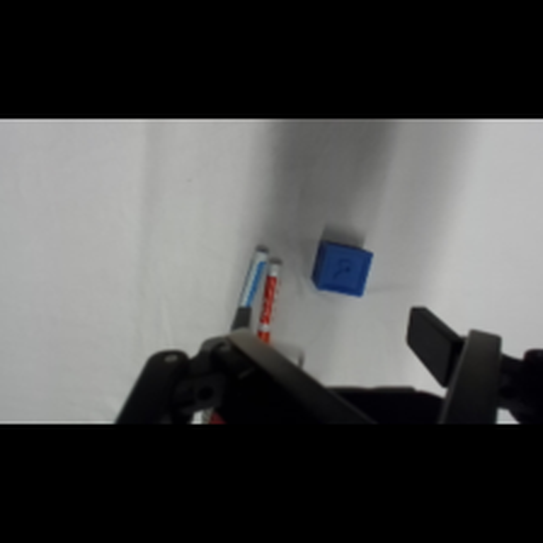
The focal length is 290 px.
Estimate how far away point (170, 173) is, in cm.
36.7
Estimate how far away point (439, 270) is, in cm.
39.0
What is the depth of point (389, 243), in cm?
38.3
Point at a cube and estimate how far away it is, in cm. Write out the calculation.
Location: (338, 267)
Edges: (336, 291), (347, 246)
Apparent size = √((347 − 336)² + (291 − 246)²) = 46 px
Physical size ≈ 5.3 cm
Distance from the camera = focal length × physical size / apparent size = 290 × 5.3 / 46 = 33.4 cm
